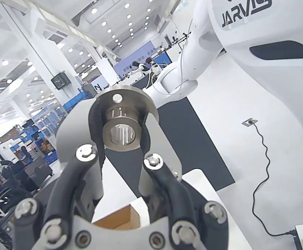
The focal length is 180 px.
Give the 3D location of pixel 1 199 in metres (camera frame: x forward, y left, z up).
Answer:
(2.726, 2.721, -1.377)

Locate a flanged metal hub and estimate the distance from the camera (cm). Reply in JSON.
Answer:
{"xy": [123, 136], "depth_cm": 12.4}

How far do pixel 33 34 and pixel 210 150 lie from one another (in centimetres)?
503.1

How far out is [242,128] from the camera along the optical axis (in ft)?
6.805

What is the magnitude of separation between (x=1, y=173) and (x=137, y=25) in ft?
22.309

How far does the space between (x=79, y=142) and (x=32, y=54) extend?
5.446 m

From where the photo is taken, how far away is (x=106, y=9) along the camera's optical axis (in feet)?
19.788

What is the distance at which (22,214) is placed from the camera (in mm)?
63

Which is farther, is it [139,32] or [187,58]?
[139,32]

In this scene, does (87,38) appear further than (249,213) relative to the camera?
Yes

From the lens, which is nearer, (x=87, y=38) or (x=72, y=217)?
(x=72, y=217)

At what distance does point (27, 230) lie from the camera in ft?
0.197

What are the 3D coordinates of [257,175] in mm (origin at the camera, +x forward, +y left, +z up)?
(1462, -797, -378)

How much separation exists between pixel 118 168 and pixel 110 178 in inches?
57.19

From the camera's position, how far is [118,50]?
275.95 inches

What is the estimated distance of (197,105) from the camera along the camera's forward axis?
3.437 meters

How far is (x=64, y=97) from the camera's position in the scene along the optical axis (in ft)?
17.392

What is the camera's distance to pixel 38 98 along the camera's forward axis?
618.8 centimetres
